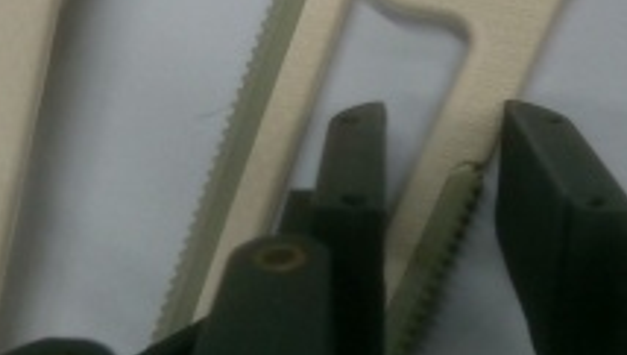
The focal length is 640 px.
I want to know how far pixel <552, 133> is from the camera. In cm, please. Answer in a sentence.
Pixel <552, 133> lies at roughly 7.9 cm from the camera.

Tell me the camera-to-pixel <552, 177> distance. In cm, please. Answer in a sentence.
The camera is separated from pixel <552, 177> by 7.1 cm.

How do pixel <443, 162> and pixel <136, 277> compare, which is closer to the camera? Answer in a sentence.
Between pixel <136, 277> and pixel <443, 162>, the nearer to the camera turns out to be pixel <443, 162>.

